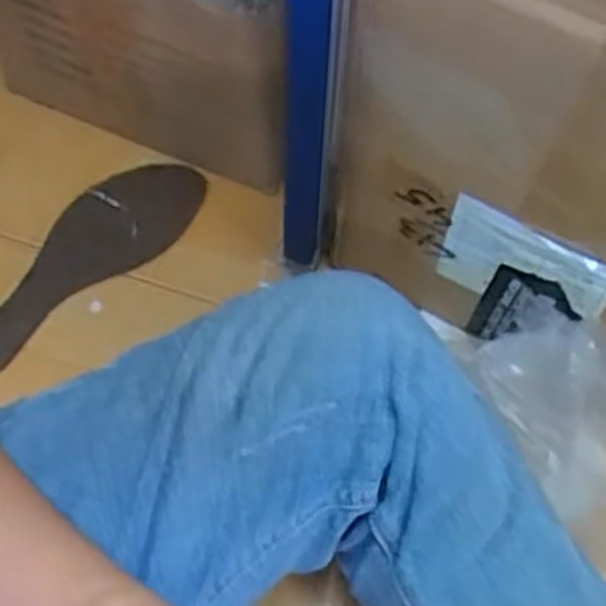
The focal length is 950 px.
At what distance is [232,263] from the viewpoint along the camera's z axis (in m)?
0.722

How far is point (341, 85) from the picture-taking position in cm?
55.1

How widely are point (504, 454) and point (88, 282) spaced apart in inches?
13.63

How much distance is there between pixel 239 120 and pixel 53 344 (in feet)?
0.703

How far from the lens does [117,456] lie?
48.1 cm

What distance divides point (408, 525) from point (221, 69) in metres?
0.331

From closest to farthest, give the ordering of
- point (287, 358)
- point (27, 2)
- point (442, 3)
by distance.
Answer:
point (442, 3) < point (287, 358) < point (27, 2)

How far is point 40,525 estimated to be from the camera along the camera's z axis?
0.333 metres

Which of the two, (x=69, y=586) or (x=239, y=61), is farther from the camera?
(x=239, y=61)

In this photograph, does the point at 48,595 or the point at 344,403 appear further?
the point at 344,403

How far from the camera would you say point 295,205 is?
0.698 metres

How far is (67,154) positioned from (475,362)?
0.389m

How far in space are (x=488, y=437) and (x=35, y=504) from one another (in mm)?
274

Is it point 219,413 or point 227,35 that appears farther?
point 227,35

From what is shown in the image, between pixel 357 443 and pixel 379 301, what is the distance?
3.08 inches

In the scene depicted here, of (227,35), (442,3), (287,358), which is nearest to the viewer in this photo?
(442,3)

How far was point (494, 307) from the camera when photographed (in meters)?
0.637

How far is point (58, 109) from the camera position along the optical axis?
773 millimetres

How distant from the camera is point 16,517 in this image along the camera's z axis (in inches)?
13.10

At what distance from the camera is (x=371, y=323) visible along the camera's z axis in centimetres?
49.6

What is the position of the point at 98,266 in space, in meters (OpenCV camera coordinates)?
(-0.156, -0.028, 0.721)

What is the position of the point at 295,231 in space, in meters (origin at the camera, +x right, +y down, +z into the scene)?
(-0.006, -0.053, 0.704)

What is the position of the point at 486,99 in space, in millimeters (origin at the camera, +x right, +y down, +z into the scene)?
(93, -102, 483)
